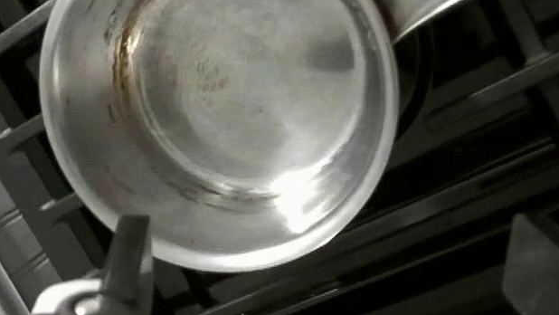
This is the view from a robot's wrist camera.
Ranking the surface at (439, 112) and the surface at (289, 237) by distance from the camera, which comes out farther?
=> surface at (439, 112)
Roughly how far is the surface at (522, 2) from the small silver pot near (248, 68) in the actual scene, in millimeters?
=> 132
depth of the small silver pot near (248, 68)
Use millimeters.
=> 341
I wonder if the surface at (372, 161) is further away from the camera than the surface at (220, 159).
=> Nope
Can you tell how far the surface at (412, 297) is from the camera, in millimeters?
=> 382
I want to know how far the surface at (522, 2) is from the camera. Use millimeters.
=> 326
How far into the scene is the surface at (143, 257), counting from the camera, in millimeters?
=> 135
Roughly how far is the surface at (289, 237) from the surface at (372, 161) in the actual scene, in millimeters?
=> 54
